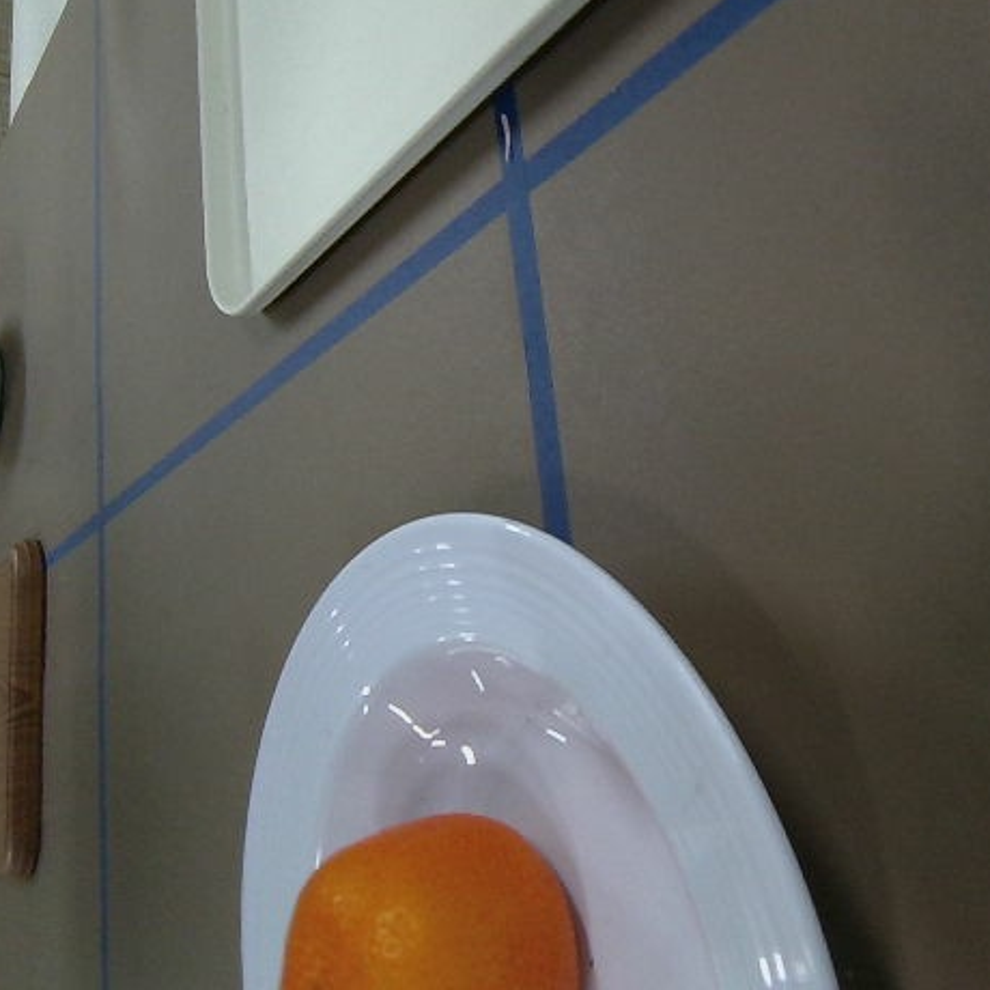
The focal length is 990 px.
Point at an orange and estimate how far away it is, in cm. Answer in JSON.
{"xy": [444, 902], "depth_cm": 21.1}
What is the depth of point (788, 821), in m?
0.202
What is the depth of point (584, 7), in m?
0.265
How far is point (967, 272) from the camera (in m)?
0.180
